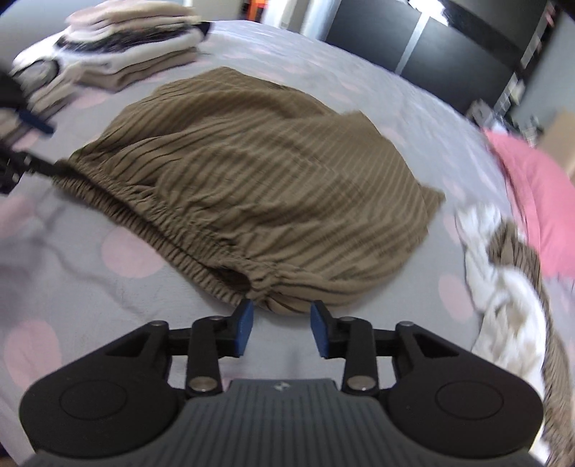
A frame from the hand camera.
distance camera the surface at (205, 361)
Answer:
65 millimeters from the camera.
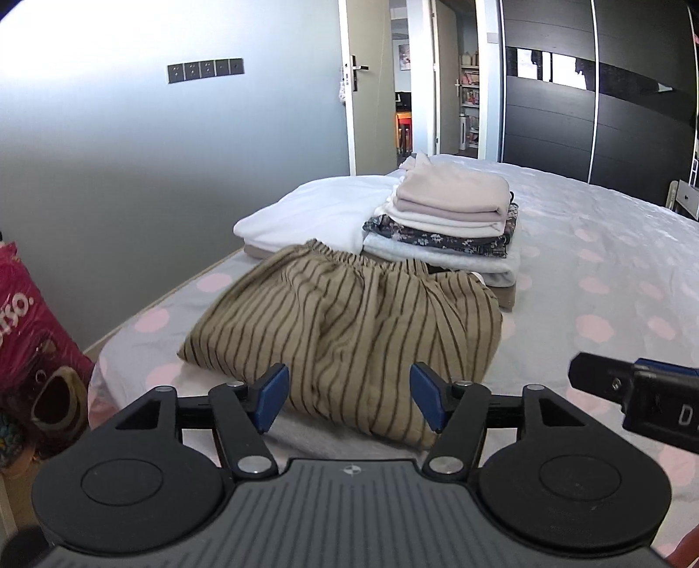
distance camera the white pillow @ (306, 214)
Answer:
604 millimeters from the camera.
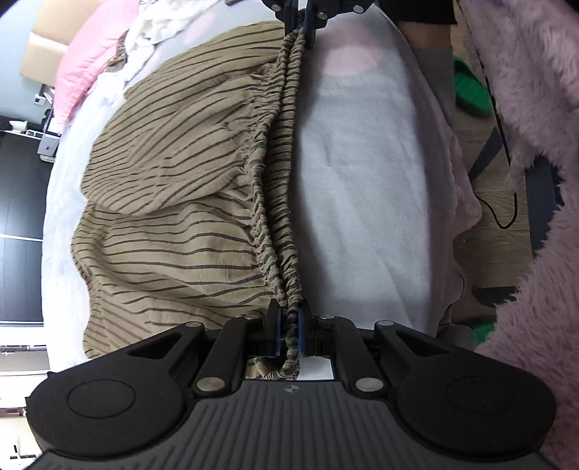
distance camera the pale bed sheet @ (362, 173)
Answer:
156 millimeters from the camera.
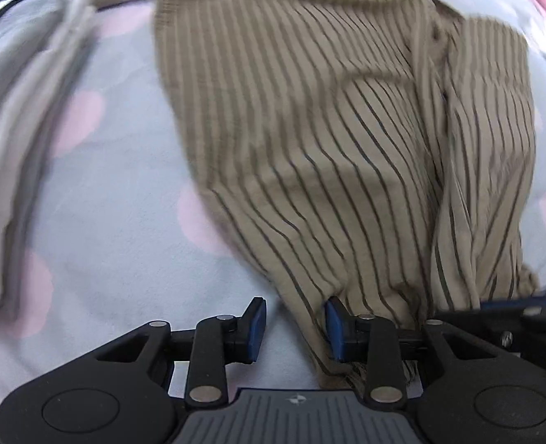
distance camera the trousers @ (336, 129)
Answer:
201 millimeters from the camera.
